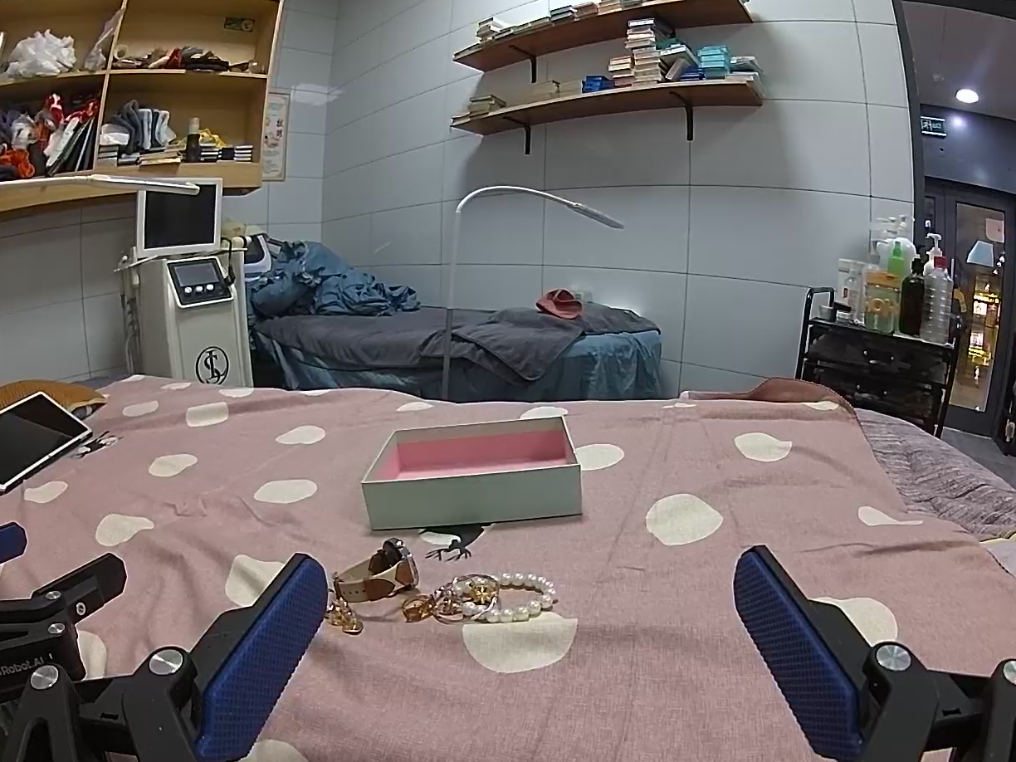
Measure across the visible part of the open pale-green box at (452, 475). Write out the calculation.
Real size ≈ 19.5 cm
Opposite edges: (361, 483), (579, 466)
Size in the image = √((579 − 361)² + (483 − 466)²) = 219 px
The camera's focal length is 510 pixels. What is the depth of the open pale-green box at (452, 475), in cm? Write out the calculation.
Distance = focal length × real size ÷ size in the image = 510 × 19.5 ÷ 219 = 45.4 cm
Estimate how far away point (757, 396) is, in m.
0.739
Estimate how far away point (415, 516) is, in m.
0.446
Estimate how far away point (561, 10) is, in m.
1.378
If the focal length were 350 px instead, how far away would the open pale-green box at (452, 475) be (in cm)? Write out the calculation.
Distance = focal length × real size ÷ size in the image = 350 × 19.5 ÷ 219 = 31.2 cm
